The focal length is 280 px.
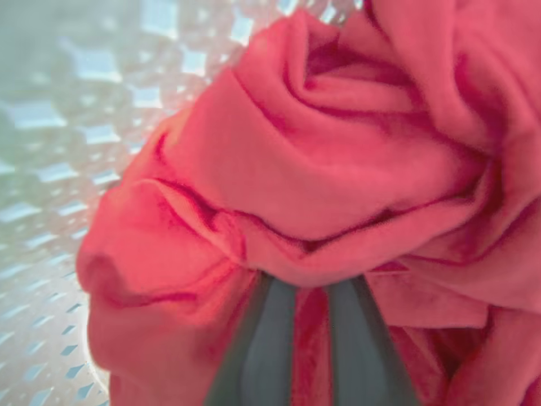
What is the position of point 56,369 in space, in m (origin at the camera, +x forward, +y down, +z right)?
(0.138, 0.081, -0.105)

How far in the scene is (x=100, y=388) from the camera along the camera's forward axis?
0.504ft

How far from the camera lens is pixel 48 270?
139 millimetres

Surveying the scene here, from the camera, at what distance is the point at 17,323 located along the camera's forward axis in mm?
127

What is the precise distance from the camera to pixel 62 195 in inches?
4.59

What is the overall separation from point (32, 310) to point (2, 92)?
10.9cm

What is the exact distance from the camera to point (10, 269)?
0.395 feet

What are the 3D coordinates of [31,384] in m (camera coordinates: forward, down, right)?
(0.125, 0.081, -0.107)

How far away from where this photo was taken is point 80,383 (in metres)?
0.146

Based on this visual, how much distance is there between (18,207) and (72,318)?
0.075 metres

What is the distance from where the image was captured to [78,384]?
0.145 m

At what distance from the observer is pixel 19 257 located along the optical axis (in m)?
0.121

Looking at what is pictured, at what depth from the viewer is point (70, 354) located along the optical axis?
0.146 metres

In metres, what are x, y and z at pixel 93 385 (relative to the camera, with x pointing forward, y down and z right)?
(0.151, 0.099, -0.096)
